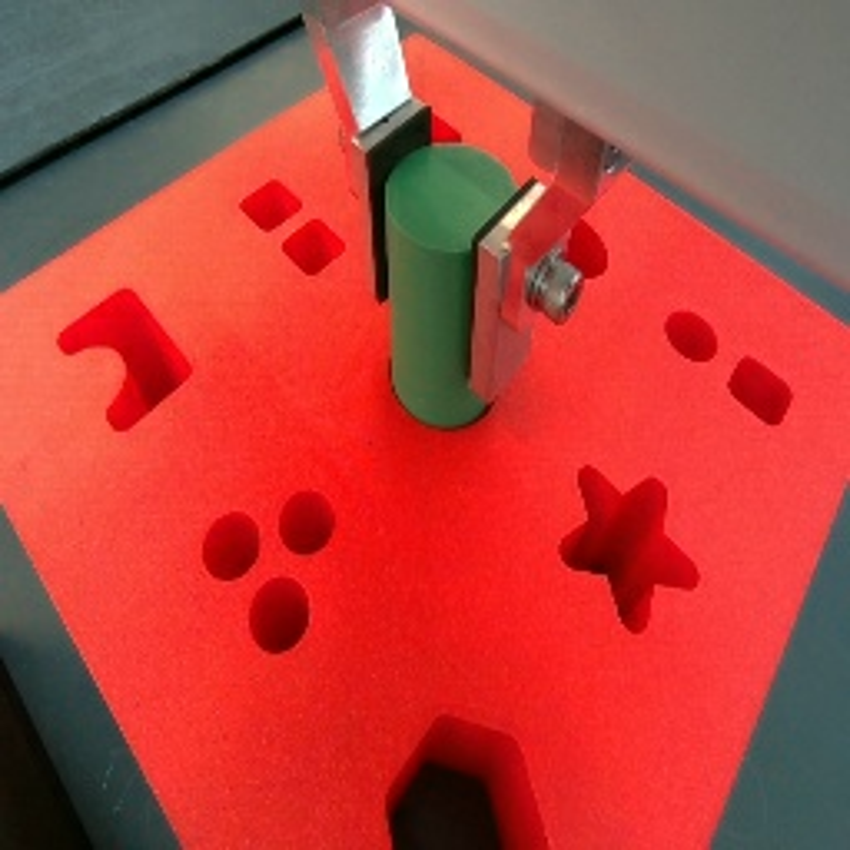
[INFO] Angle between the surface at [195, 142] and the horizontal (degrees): 0
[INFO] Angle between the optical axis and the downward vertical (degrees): 34
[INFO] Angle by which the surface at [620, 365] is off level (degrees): 1
